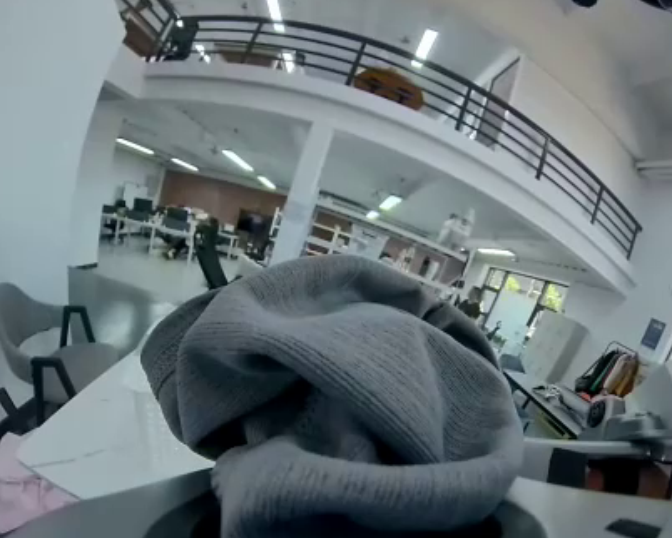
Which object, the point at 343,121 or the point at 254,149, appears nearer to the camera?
the point at 343,121

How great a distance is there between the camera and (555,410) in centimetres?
122.7

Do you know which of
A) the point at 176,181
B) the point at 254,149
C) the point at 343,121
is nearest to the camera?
the point at 343,121

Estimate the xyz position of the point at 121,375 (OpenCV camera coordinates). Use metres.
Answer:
(-0.598, 0.256, 0.535)

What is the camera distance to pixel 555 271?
4675 mm

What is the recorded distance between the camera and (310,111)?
269.6 cm

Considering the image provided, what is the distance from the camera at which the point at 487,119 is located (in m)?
2.931

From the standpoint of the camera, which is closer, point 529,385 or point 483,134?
point 529,385

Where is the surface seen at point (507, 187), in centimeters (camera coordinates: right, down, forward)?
(205.5, -108.4, 278.6)

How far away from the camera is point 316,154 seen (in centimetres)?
275.0

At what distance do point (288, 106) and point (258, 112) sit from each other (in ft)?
1.223

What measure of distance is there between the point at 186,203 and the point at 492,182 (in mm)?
7888

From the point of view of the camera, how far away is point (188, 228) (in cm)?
597.3

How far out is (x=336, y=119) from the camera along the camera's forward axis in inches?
106.56

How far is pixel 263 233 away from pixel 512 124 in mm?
6584

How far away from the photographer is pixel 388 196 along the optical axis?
178.95 inches

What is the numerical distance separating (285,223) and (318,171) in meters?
0.668

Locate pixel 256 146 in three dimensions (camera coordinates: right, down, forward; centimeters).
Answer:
(-151.9, -242.9, 482.0)

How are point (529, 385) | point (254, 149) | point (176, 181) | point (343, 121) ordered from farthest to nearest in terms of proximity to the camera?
point (176, 181)
point (254, 149)
point (343, 121)
point (529, 385)

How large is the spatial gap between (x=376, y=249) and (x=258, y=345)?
2.863 metres

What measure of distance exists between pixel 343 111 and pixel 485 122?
1818 mm

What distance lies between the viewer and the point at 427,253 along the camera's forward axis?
3.073 metres

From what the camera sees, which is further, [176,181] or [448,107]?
[176,181]
